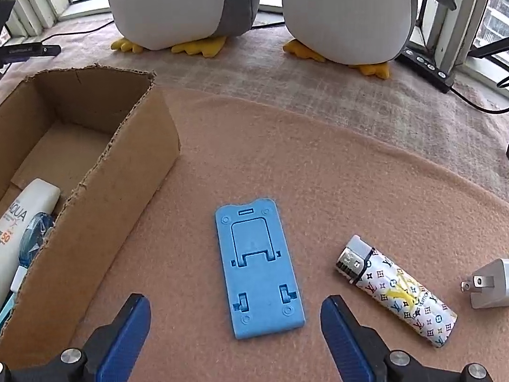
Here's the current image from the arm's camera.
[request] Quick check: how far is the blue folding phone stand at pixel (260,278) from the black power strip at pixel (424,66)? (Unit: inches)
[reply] That's roughly 10.4 in.
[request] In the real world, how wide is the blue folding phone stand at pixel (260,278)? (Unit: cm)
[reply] Looks like 3.6 cm.
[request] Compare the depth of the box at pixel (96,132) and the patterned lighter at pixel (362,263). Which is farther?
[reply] The box is deeper.
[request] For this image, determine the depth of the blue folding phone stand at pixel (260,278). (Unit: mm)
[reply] It's roughly 150 mm from the lens.
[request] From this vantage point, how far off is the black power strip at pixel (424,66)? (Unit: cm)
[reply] About 21.4 cm from the camera.
